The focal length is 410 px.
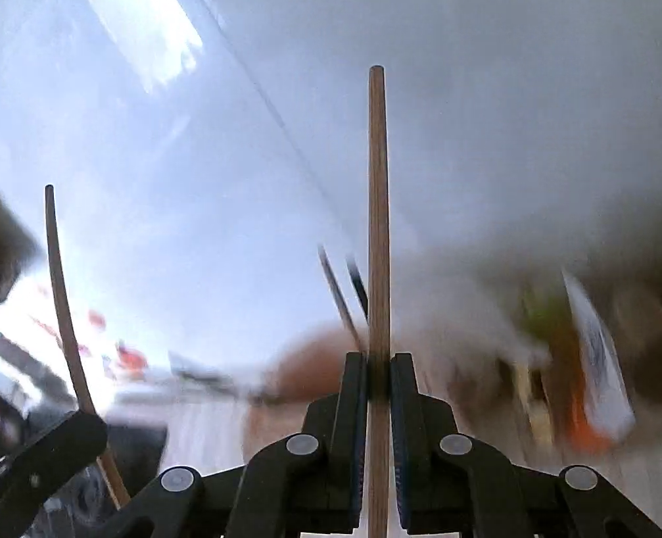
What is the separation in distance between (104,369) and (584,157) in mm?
767

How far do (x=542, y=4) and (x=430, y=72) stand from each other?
80mm

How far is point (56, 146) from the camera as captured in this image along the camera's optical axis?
0.285 m

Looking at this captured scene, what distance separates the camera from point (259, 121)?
0.258m

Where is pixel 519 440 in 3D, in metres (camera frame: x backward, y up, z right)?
(-0.322, -0.160, 0.169)

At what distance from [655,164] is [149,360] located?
66.8 cm

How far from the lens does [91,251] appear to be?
0.391 meters

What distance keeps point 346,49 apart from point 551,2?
0.123 m

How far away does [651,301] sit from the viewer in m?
0.305

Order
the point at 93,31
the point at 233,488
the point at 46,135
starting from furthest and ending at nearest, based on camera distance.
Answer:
the point at 46,135
the point at 93,31
the point at 233,488

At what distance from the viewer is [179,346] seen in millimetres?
527

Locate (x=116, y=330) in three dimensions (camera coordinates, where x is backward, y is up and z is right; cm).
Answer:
(-52.0, -8.7, -30.7)

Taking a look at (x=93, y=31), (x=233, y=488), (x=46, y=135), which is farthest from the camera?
(x=46, y=135)

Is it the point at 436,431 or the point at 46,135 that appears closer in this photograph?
the point at 436,431

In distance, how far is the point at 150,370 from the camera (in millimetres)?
605

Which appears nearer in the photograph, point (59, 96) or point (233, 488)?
point (233, 488)

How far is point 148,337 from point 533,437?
0.485 m

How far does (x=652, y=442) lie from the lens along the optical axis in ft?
0.834

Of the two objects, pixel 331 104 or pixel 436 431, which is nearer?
pixel 436 431

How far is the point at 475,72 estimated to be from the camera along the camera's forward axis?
21.1 centimetres

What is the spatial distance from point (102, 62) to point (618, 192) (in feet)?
1.291

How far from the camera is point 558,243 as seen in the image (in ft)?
0.990

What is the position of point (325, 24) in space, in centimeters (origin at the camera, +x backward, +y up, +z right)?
(-20.2, 13.8, -0.6)
